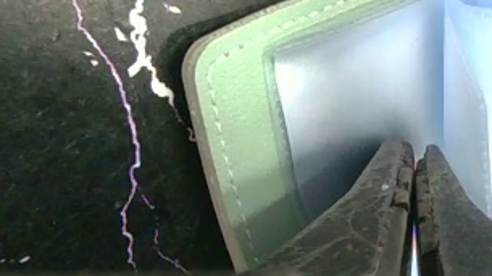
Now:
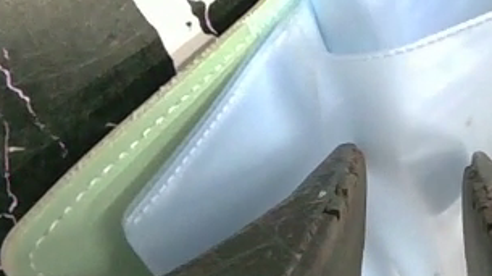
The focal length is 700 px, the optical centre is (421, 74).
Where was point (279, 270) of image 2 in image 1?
on the gripper
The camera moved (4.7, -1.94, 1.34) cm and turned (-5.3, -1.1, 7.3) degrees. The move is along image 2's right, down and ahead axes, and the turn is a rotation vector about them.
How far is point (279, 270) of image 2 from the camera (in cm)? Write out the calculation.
Same point in image 1: it moves with the camera, so can't triangulate
Estimated depth ≈ 8.0 cm
